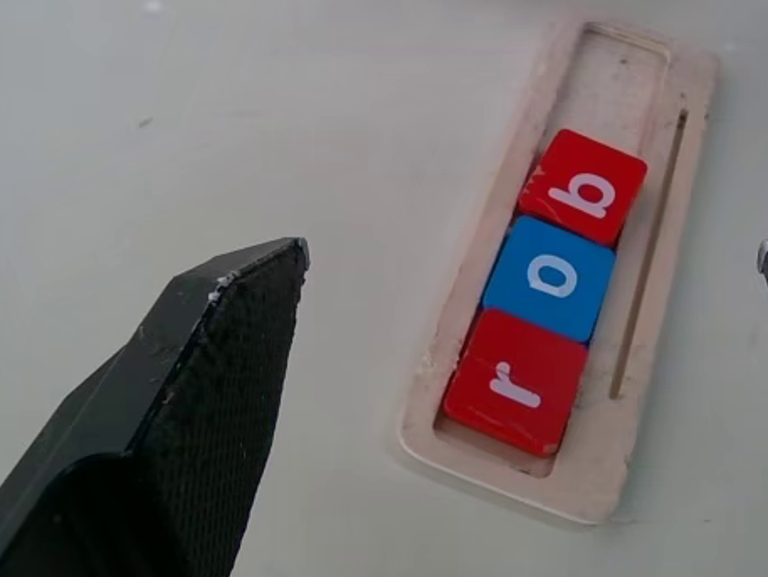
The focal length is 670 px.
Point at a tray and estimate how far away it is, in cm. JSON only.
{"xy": [651, 86], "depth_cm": 23.3}
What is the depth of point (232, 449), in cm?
7.3
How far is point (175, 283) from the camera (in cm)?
7.7
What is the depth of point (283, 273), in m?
0.091
